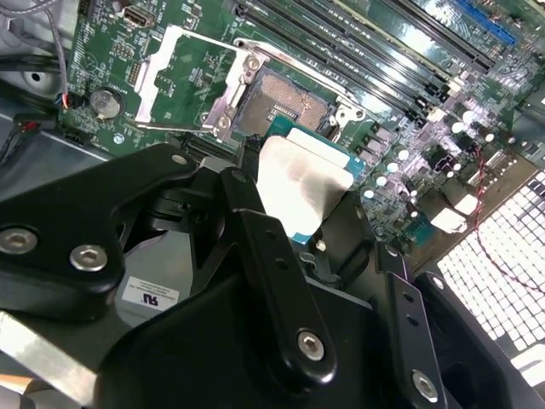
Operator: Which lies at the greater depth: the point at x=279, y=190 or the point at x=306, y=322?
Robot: I think the point at x=279, y=190.
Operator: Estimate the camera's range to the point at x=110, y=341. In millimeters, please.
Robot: 61 mm.
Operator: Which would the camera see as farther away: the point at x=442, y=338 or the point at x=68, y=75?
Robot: The point at x=68, y=75 is the more distant one.
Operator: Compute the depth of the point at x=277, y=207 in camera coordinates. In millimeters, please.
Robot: Depth: 155 mm.
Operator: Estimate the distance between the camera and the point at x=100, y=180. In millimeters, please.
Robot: 82 mm or so.
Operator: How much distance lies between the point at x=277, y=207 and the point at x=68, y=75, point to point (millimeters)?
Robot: Close to 181 mm.
